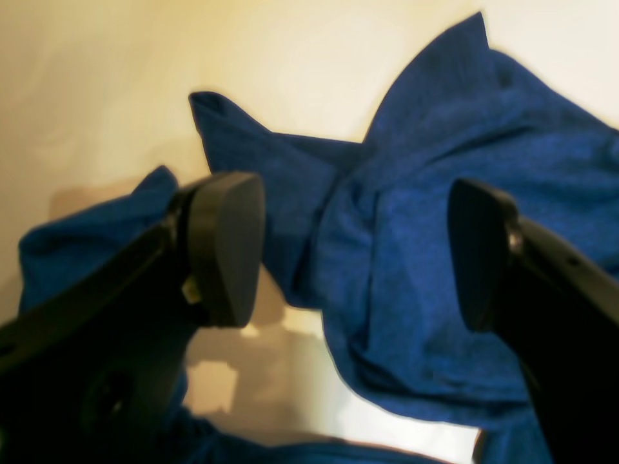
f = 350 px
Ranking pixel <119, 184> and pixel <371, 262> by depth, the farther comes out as pixel <119, 184>.
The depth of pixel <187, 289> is 82 mm.
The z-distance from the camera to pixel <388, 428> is 211 mm.
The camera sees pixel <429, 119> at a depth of 205 mm.
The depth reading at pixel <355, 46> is 215 mm.
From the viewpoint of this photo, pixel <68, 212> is 252 mm away.
